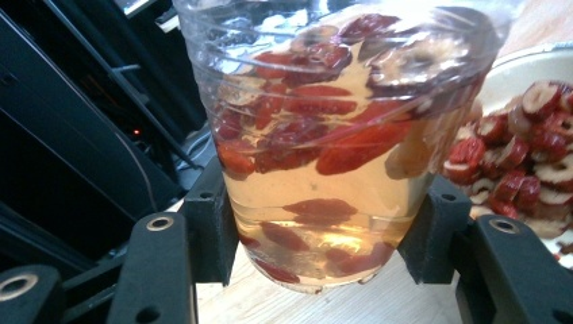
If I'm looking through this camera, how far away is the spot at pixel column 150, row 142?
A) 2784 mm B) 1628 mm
B) 1628 mm
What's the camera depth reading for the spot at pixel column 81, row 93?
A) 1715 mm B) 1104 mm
B) 1104 mm
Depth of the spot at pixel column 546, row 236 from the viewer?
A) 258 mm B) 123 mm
B) 123 mm
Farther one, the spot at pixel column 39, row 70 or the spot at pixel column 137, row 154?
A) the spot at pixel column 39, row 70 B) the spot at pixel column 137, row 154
B) the spot at pixel column 137, row 154
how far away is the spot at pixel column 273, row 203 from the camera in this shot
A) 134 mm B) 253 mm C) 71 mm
C) 71 mm
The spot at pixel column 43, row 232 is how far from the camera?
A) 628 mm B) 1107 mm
B) 1107 mm
